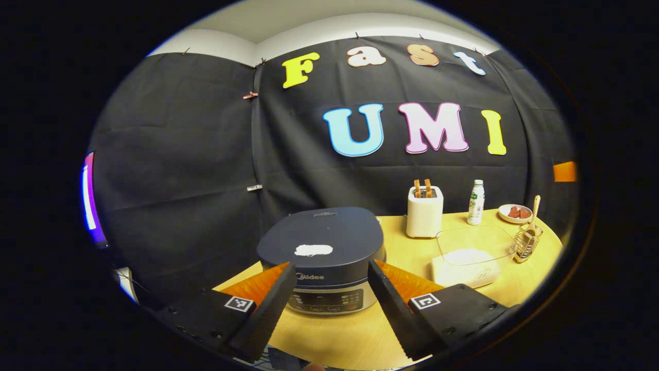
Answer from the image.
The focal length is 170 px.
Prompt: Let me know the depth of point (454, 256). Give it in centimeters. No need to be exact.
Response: Looks like 31 cm.

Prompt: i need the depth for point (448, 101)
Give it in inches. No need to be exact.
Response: Somewhere near 23 in.

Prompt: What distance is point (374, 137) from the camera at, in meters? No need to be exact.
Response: Roughly 0.80 m from the viewpoint.

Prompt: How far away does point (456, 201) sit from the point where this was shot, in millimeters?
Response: I'd estimate 703 mm.

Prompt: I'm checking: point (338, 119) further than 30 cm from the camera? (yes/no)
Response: yes

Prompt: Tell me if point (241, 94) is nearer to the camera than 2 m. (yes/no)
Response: yes

